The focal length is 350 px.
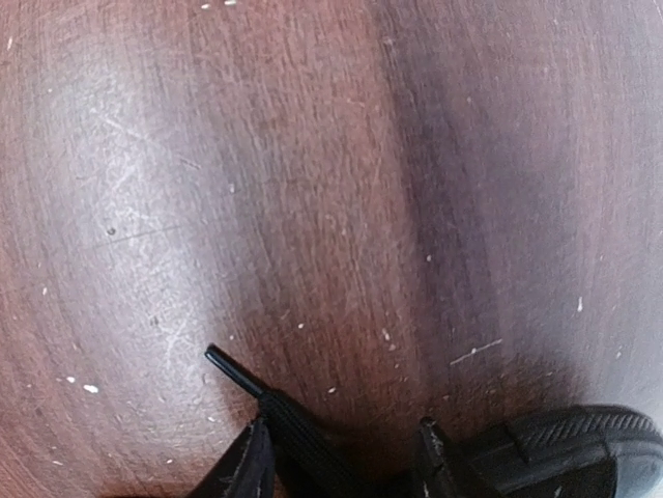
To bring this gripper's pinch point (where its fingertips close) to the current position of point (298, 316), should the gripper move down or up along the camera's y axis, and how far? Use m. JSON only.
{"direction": "up", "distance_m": 0.037}

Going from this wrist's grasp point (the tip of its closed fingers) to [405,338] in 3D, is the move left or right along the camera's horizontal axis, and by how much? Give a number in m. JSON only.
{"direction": "right", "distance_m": 0.017}

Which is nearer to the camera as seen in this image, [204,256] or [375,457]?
[204,256]

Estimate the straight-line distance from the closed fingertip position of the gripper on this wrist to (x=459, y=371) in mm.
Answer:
40

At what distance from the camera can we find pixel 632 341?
115 millimetres

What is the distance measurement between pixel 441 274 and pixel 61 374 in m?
0.116

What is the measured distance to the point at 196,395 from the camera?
87 millimetres

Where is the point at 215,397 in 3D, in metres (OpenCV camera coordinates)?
(-0.034, 0.042, 0.088)

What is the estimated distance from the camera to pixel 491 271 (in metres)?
0.091

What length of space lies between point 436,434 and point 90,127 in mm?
113

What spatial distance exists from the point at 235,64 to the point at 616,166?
121 mm

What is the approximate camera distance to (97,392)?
82mm

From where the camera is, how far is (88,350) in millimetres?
79

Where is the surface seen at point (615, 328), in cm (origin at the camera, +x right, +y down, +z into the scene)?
(11.4, 3.3, 10.9)

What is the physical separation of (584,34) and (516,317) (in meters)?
0.094

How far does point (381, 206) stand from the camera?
0.269 ft

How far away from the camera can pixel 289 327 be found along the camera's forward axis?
86 millimetres

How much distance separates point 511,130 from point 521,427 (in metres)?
0.098

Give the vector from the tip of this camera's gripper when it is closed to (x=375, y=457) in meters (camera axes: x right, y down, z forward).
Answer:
(0.011, 0.015, 0.011)

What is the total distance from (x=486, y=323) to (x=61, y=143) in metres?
0.125

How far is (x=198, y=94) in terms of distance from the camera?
0.069 meters

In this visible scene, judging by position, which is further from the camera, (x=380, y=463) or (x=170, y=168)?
(x=380, y=463)

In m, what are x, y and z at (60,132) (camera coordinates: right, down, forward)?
(-0.068, -0.028, 0.065)

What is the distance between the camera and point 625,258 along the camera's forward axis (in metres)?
0.101
